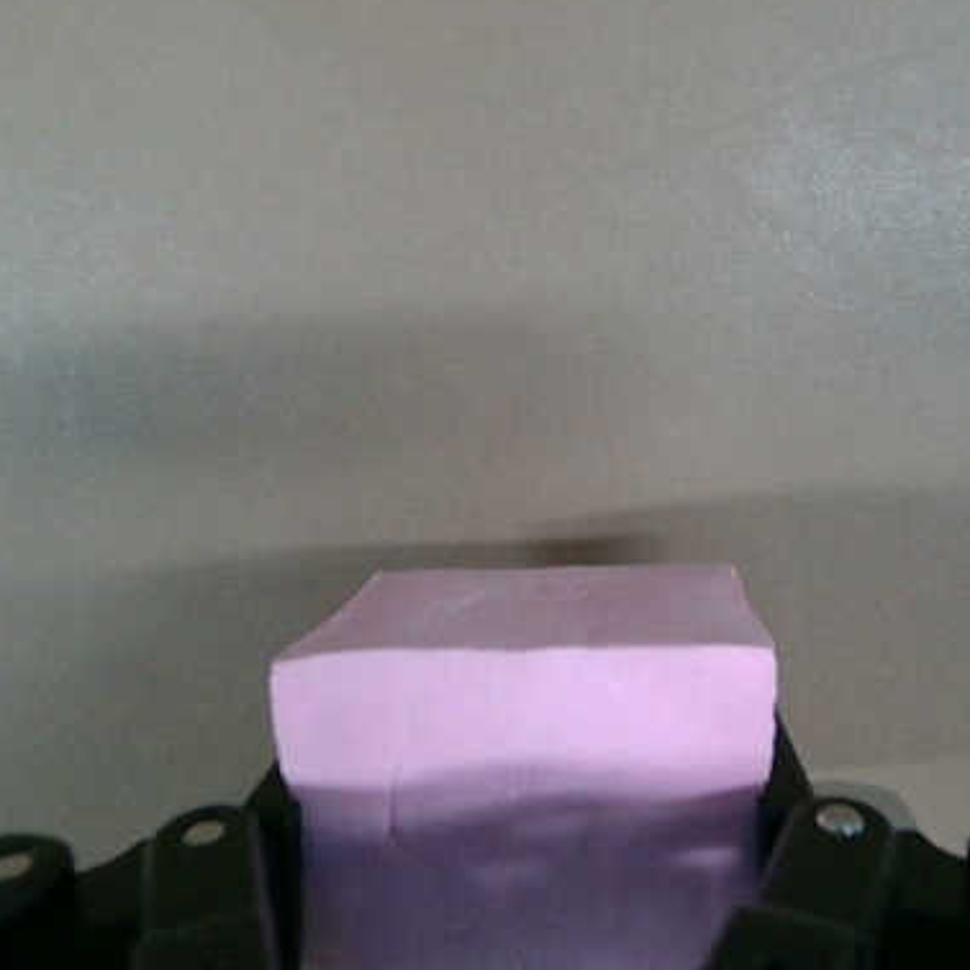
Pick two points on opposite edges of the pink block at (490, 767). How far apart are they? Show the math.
Physical span ≈ 6.0 cm
Edges: (280, 767), (768, 767)
Span in the image = 768 - 280 = 488 px
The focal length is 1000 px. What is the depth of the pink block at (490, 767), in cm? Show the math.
Depth = focal length * physical span / span in the image = 1000 * 6.0 / 488 = 12.3 cm
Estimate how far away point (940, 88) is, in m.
0.21
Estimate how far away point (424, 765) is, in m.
0.12
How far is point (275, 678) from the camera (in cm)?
11.9
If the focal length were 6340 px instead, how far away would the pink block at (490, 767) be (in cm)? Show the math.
Depth = focal length * physical span / span in the image = 6340 * 6.0 / 488 = 78.0 cm
